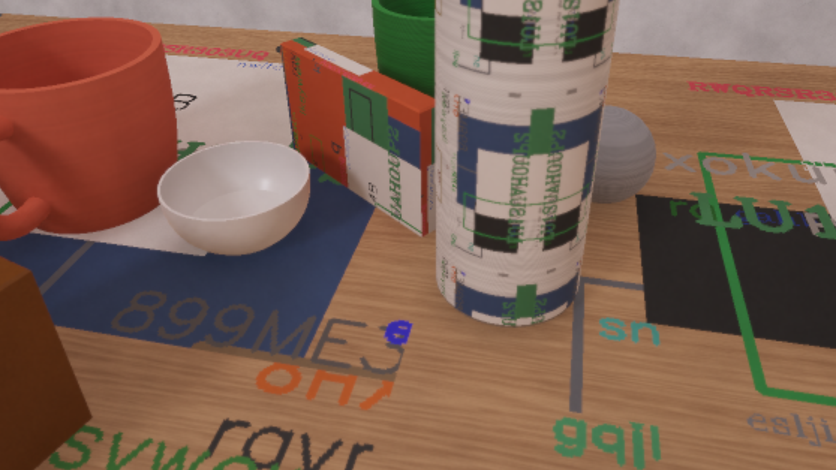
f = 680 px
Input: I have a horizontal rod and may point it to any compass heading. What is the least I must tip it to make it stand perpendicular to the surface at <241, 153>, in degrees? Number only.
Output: 5
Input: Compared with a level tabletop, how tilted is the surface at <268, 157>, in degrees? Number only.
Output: 82
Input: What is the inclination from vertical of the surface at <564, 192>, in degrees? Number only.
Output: 0
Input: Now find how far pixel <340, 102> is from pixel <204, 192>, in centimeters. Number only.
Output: 7
